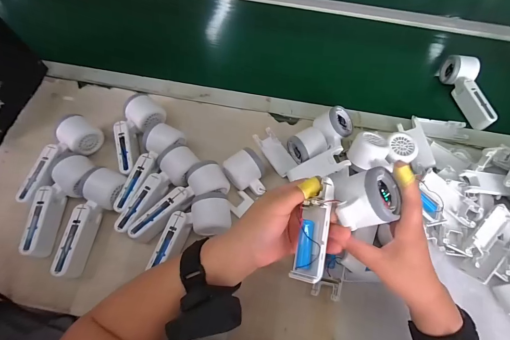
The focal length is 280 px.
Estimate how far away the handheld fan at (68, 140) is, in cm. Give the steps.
Edge pixels: (15, 197), (103, 133)
Physical size: about 18.8 cm
Size in pixels = sqrt((103 - 15)^2 + (197 - 133)^2) = 109 px
Distance = focal length * physical size / size in pixels = 280 * 18.8 / 109 = 48.3 cm
